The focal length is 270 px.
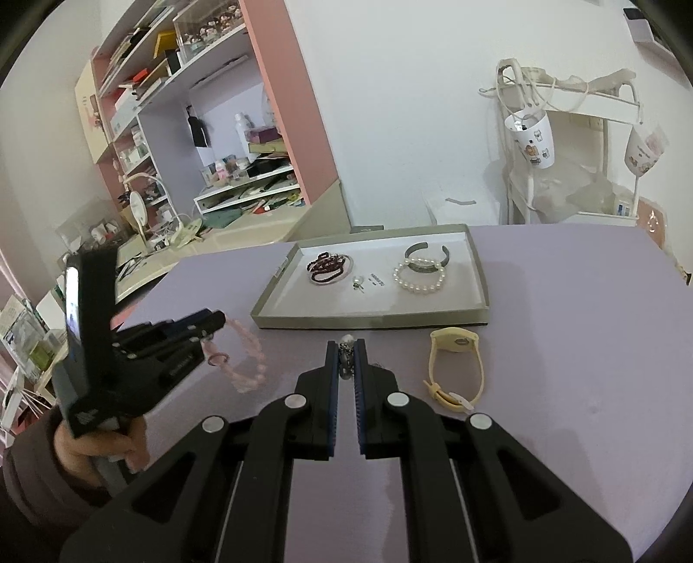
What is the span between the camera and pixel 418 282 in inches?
13.66

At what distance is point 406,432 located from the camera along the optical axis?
0.205 feet

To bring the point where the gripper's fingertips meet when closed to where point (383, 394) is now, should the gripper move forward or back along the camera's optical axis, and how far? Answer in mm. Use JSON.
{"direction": "back", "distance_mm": 49}

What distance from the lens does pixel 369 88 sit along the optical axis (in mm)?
671

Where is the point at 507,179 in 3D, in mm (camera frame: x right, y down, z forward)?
(530, -337, 714)

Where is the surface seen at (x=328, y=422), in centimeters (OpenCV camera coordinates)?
(-0.5, 4.1, 7.0)

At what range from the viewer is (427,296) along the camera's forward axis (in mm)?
322

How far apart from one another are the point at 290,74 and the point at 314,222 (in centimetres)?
46.3

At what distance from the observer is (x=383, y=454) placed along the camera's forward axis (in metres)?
0.064

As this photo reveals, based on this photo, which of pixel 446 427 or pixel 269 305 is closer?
pixel 446 427

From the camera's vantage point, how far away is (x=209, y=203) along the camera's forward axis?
0.915 meters

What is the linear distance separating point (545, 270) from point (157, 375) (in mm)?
432

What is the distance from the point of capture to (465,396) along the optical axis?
8.22 inches

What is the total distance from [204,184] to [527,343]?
122.8 cm

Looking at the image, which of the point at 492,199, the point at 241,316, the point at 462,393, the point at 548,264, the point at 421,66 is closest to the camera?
the point at 462,393

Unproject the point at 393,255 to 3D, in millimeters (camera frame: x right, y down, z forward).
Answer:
(73, -41, 409)

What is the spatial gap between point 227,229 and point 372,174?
0.521m

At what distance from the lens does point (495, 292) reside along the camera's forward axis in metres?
0.294

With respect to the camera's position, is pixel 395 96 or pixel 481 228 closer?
pixel 481 228

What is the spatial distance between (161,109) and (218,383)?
1.106m

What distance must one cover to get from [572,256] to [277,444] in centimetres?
44.0

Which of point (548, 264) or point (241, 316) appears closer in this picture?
point (548, 264)

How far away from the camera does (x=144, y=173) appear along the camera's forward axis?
74.8cm

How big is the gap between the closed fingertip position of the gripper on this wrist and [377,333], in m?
0.173

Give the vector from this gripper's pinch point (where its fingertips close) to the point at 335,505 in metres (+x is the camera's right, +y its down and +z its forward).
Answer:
(-0.010, 0.144, 0.030)

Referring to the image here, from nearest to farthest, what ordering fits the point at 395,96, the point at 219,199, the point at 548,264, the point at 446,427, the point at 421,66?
the point at 446,427
the point at 548,264
the point at 421,66
the point at 395,96
the point at 219,199

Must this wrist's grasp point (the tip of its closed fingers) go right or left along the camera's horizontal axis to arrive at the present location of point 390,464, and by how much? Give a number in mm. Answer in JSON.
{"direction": "right", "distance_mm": 35}
